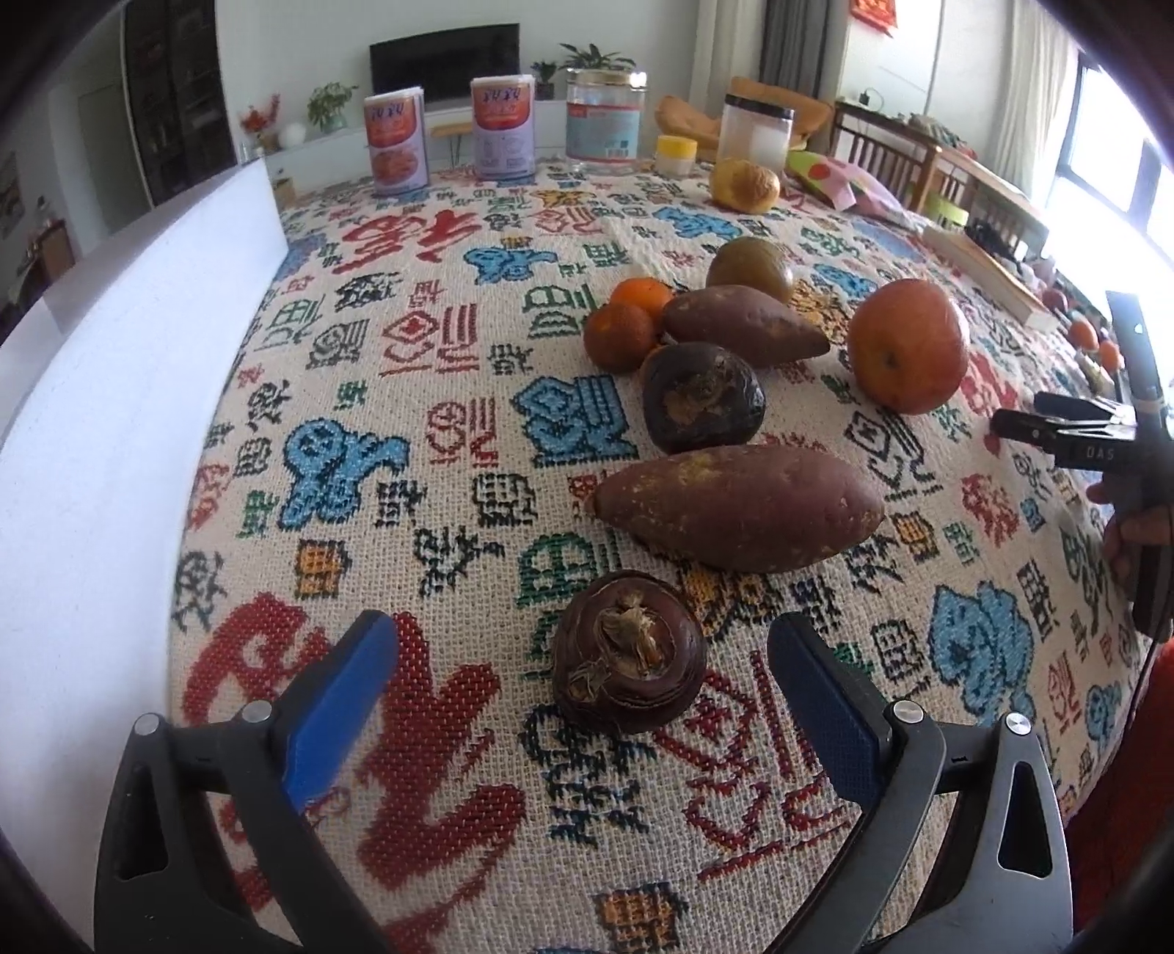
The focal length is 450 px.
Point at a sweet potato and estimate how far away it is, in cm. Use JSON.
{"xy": [756, 508], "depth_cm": 11.9}
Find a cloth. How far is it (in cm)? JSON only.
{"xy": [413, 432], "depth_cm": 17.5}
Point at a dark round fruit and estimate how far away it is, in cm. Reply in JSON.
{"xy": [703, 395], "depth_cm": 14.2}
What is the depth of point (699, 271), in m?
0.27
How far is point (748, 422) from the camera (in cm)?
14.1
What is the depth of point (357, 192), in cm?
41.1
